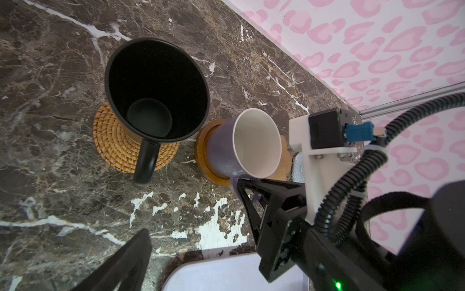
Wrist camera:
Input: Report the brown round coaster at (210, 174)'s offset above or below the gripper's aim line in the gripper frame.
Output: 6.9 cm down
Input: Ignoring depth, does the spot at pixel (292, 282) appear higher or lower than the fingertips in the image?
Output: lower
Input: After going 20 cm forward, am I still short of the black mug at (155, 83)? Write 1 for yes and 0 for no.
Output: 0
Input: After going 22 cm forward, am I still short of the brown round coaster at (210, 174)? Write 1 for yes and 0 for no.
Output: 0
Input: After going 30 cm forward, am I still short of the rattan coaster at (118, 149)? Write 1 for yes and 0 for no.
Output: 0
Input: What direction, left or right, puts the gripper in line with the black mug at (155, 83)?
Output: left
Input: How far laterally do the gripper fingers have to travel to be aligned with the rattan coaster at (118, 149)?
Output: 13.4 cm left
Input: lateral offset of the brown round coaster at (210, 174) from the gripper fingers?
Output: 2.3 cm left
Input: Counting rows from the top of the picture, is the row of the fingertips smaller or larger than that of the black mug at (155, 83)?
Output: larger
